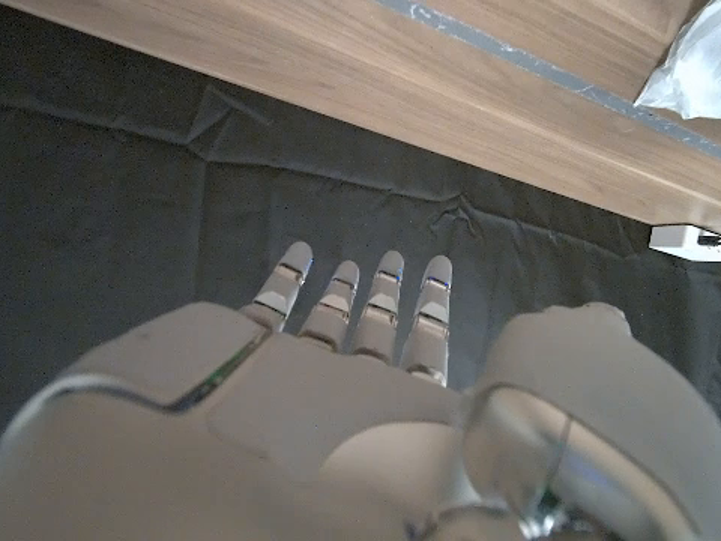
Prompt: Pick the farther one: the spot at (370, 90) or the small white box at (691, 239).
Response: The small white box at (691, 239)

Prompt: Kindly provide the distance between the spot at (419, 146) and the small white box at (691, 239). I need it in millimetres.
Response: 585 millimeters

Prompt: Where along the depth axis is the spot at (0, 60), counting from the camera, in millimetres?
Response: 477 millimeters

